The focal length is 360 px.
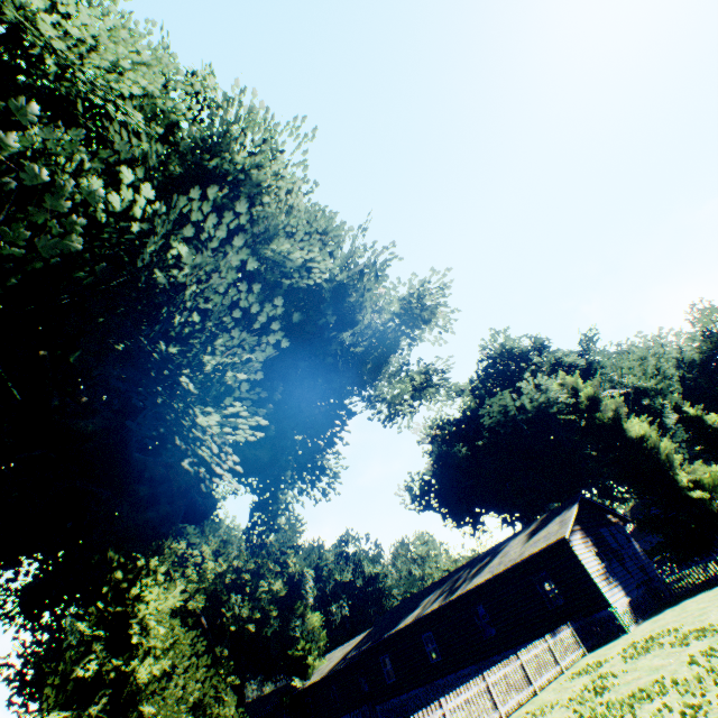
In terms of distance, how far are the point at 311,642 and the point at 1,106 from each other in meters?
52.6

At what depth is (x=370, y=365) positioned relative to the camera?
2966cm

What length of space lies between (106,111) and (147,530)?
65.6 feet

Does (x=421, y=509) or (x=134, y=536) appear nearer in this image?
(x=134, y=536)

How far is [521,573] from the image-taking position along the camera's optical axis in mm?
21375

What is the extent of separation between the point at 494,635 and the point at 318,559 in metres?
36.4

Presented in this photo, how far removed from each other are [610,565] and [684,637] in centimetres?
1047

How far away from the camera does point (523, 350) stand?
44.9 metres

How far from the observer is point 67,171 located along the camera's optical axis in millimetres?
12008

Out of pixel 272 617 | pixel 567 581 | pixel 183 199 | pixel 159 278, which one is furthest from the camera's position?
pixel 272 617

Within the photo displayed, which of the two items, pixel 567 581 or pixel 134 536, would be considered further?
pixel 567 581

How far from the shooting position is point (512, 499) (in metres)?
33.4

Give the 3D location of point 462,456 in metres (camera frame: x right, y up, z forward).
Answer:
(10.19, -9.53, 35.25)

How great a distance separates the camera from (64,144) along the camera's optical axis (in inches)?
455

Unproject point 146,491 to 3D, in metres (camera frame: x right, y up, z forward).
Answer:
(-9.90, -6.19, 16.72)

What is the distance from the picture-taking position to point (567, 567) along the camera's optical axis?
19688 mm

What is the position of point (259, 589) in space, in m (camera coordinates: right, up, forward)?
(-10.74, -24.94, 38.84)

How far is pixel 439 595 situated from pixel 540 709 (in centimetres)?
1545

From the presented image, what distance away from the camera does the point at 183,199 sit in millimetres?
13289

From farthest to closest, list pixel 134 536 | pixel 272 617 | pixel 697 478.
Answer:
pixel 272 617, pixel 697 478, pixel 134 536

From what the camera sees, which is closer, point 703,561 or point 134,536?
point 134,536

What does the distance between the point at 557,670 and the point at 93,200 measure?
24056 millimetres

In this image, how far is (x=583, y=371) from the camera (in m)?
46.5
